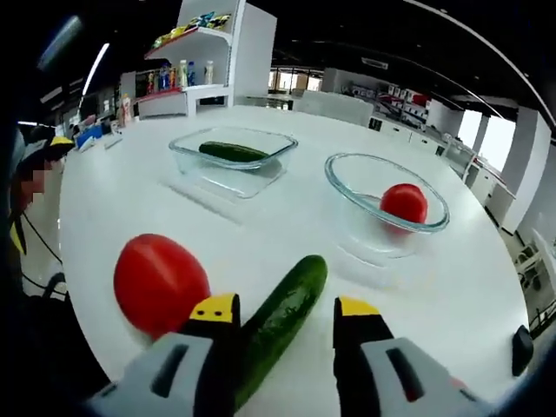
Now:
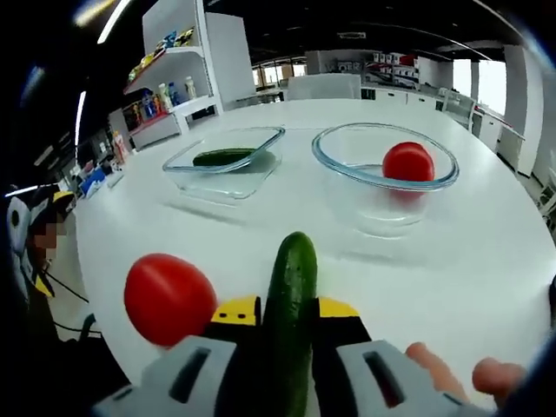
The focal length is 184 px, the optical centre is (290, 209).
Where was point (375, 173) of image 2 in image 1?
[375, 204]
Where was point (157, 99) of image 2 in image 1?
[174, 74]
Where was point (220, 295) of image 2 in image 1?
[212, 289]
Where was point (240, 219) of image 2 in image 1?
[239, 218]
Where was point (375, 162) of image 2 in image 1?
[375, 194]
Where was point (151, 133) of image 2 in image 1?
[158, 105]
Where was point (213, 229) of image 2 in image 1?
[209, 222]
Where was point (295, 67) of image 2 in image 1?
[311, 79]
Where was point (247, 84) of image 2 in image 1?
[261, 84]
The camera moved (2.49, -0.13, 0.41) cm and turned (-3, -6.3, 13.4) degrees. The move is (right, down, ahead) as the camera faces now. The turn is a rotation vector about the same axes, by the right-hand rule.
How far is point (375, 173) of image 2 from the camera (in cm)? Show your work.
In image 1: (375, 204)
Lens distortion: too large to triangulate
Depth ≈ 23.7 cm
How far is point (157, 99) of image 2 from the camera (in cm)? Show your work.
In image 1: (174, 74)
Lens distortion: too large to triangulate
Depth ≈ 81.6 cm
